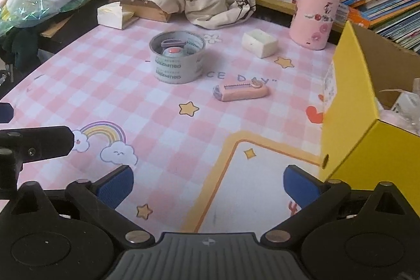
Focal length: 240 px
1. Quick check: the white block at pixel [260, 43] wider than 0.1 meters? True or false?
false
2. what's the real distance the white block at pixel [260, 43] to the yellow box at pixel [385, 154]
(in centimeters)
about 27.4 centimeters
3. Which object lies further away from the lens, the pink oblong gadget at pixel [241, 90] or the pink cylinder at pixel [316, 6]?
the pink cylinder
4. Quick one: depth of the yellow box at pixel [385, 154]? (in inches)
about 6.3 inches
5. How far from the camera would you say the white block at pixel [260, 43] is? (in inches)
about 15.0 inches
